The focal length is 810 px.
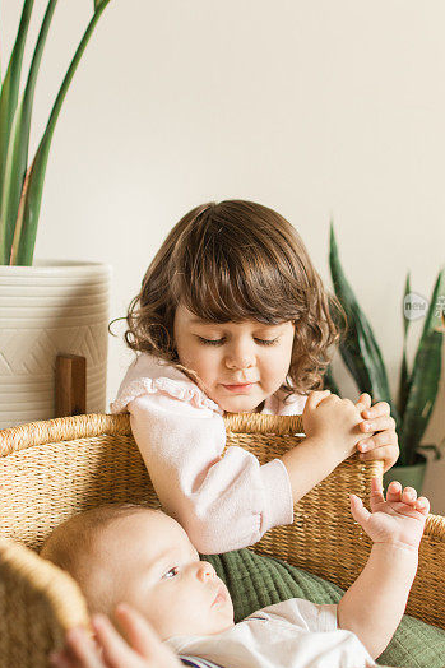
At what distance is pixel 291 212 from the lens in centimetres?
184

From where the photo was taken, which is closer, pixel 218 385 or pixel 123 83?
pixel 218 385

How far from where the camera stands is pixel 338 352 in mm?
1742

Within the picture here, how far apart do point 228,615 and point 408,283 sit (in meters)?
1.07

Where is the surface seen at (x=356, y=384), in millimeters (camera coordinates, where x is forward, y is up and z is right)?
(1757, -109, 292)

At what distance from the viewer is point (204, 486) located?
0.99 metres

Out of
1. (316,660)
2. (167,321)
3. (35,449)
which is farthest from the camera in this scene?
(167,321)

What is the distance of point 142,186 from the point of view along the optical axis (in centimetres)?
180

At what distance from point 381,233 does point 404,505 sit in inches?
38.9

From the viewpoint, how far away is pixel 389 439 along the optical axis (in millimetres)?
1136

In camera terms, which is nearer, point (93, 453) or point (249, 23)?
point (93, 453)

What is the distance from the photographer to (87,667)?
1.71 ft

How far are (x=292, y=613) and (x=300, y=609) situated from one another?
0.02 m

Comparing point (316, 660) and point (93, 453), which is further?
point (93, 453)

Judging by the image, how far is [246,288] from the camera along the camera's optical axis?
3.55ft

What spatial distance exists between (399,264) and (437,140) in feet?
0.98

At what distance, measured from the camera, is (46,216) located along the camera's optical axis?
1781 millimetres

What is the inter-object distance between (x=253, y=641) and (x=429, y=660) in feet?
0.85

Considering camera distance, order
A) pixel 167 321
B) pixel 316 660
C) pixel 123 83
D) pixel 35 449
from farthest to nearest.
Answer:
pixel 123 83 → pixel 167 321 → pixel 35 449 → pixel 316 660

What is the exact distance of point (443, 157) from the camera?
72.5 inches

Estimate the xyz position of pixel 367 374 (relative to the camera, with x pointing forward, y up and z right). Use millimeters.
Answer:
(1691, -84, 306)

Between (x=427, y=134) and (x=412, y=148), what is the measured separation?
5 cm

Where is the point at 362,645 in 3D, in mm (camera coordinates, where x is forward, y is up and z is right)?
(897, -343, 155)
